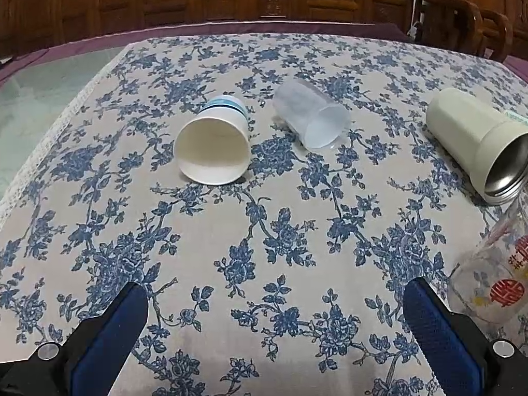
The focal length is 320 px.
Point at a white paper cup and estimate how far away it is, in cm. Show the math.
Pixel: (214, 147)
Endpoints: (173, 143), (249, 138)
Apparent span = √((249 − 173)² + (143 − 138)²) = 76 px
Physical span ≈ 6.9 cm
Distance = focal length × physical span / apparent span = 320 × 6.9 / 76 = 29.1 cm
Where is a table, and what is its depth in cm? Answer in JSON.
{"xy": [276, 234], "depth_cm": 25.9}
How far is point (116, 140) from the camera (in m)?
0.352
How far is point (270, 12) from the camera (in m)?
1.170
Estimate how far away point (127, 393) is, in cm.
15.9
